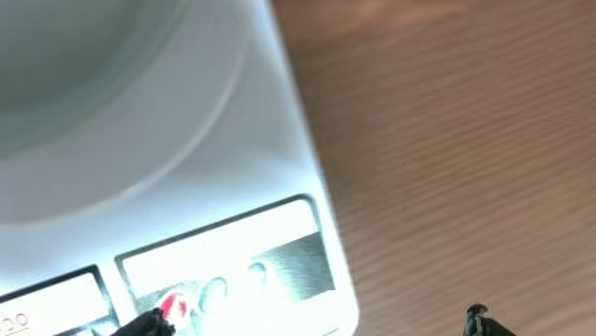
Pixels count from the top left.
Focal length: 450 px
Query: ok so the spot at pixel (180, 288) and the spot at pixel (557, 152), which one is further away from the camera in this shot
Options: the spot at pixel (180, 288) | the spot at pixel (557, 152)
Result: the spot at pixel (557, 152)
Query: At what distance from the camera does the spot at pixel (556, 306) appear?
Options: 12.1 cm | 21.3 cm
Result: 21.3 cm
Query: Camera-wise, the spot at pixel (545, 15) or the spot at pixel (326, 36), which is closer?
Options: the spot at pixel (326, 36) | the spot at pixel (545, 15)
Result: the spot at pixel (326, 36)
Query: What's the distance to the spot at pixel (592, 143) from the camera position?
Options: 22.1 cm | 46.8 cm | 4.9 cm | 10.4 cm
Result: 22.1 cm
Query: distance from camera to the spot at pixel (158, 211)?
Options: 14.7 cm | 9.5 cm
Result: 14.7 cm
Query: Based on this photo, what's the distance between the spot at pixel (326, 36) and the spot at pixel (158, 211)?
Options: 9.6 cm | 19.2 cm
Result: 9.6 cm
